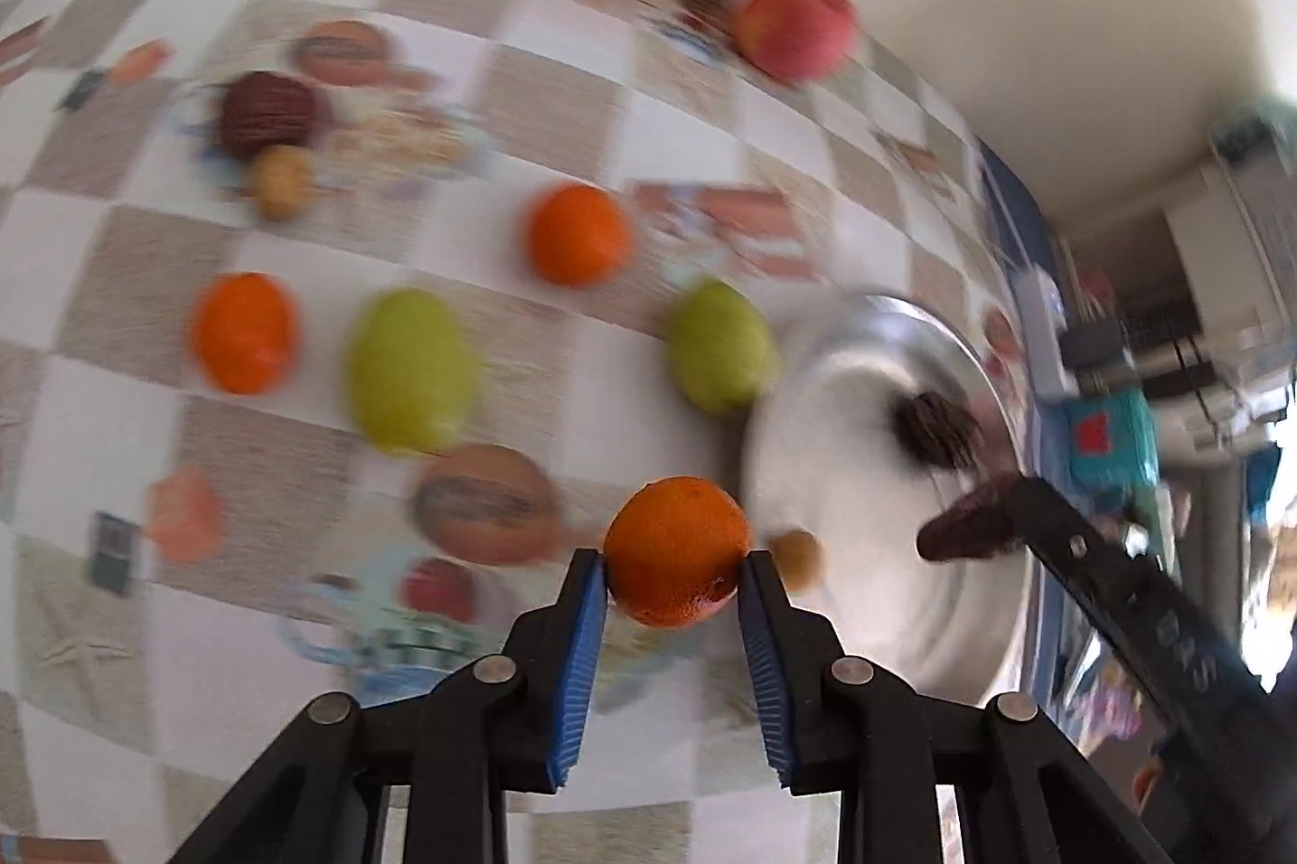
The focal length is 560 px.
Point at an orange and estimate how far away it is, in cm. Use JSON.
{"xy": [679, 542], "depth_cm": 11.3}
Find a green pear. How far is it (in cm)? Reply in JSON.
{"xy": [412, 371], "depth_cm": 13.8}
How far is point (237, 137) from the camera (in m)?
0.13
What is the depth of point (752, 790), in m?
0.20
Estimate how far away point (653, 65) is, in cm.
24.6
